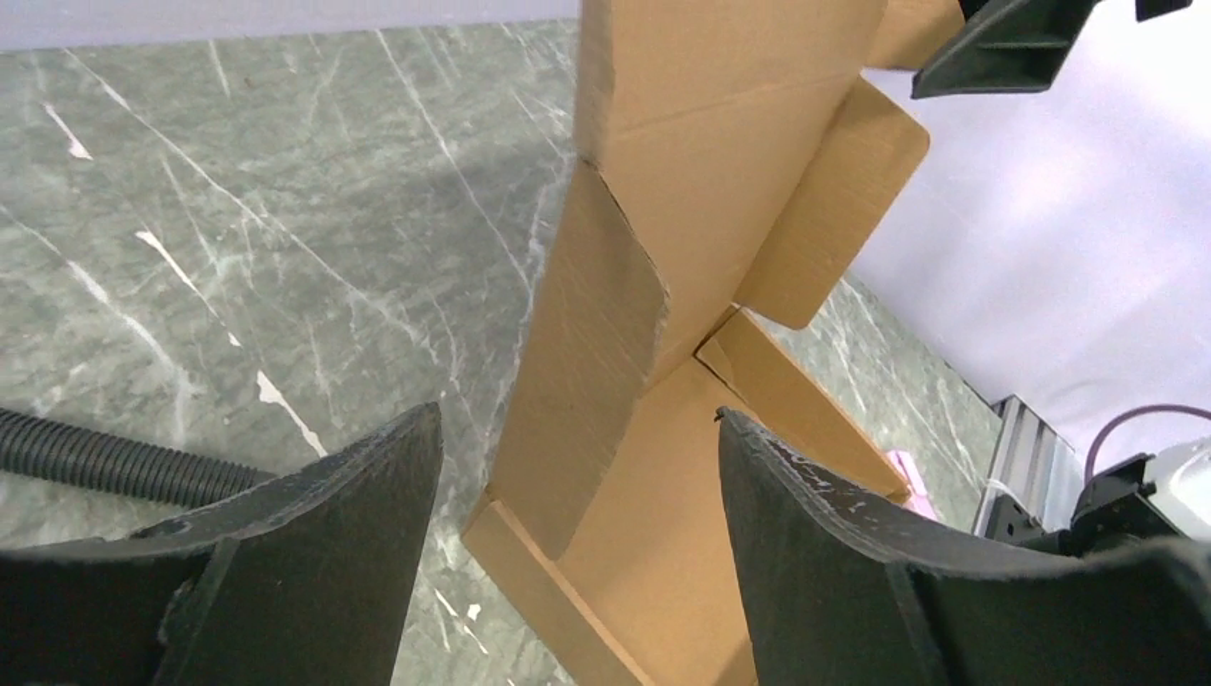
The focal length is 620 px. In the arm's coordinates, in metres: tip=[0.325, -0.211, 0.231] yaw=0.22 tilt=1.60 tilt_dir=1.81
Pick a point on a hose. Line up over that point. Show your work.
Hose: pixel (52, 450)
Spot straight below the gripper: (402, 647)
Error right in the picture ≈ -0.165 m
Error up in the picture ≈ 0.050 m
Picture right, in the arm's axes = (cos(yaw), sin(yaw)) = (cos(0.22), sin(0.22)) = (0.976, 0.218)
Picture up, in the arm's axes = (-sin(yaw), cos(yaw)) = (-0.218, 0.976)
Move = error right × picture right + error up × picture up = -0.165 × (0.976, 0.218) + 0.050 × (-0.218, 0.976) = (-0.172, 0.013) m
Goal = tip + move = (0.325, -0.211) + (-0.172, 0.013) = (0.153, -0.198) m
Length of the move = √((-0.172)² + 0.013²) = 0.172 m
Already lined up (within 0.02 m)? 0.172 ≥ 0.02, so no
